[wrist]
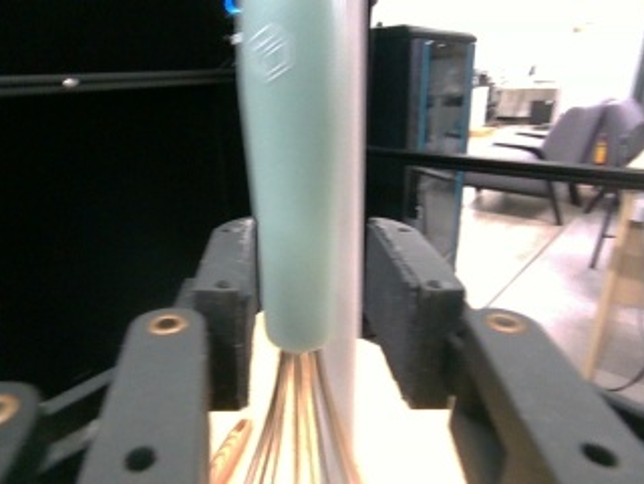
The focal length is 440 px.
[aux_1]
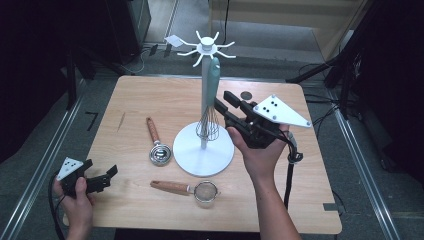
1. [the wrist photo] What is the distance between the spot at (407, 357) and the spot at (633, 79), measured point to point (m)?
Estimated: 4.639 m.
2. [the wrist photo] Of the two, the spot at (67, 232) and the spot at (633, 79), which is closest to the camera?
The spot at (67, 232) is closer to the camera.
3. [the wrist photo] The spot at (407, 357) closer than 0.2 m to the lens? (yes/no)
Yes.
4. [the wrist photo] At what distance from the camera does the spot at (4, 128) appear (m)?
Roughly 0.890 m from the viewpoint.
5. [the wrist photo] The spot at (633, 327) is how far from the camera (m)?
Looks like 1.800 m.
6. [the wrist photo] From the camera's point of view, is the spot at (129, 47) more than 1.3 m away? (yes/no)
No.
